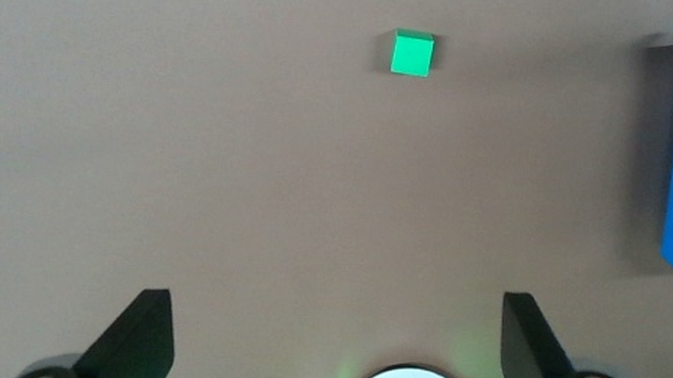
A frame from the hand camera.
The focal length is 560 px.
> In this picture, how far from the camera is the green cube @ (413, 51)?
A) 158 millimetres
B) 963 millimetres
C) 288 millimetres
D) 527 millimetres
D) 527 millimetres
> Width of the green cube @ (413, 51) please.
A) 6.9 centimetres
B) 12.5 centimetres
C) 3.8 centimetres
C) 3.8 centimetres
